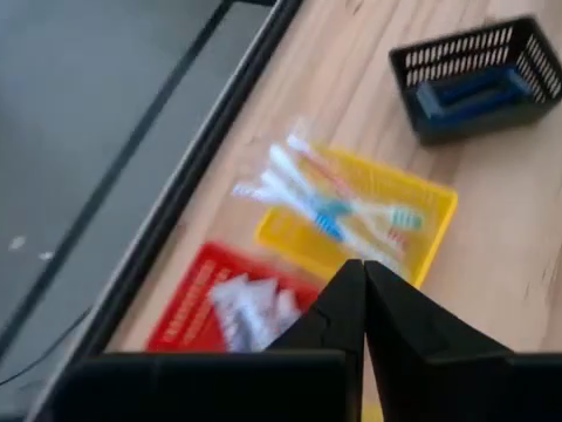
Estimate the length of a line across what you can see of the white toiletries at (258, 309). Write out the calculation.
Real span: about 7.4 cm
Endpoints: (219, 323), (294, 298)
Span in the image = sqrt((294 - 219)^2 + (323 - 298)^2) = 79 px
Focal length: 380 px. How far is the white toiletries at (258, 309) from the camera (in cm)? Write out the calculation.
Distance from the camera = focal length * real span / span in the image = 380 * 7.4 / 79 = 35.6 cm
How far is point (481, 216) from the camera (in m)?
0.37
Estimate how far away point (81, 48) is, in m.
1.99
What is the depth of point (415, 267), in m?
0.35
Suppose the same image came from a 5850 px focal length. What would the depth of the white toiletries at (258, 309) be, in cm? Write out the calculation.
Distance from the camera = focal length * real span / span in the image = 5850 * 7.4 / 79 = 548.0 cm
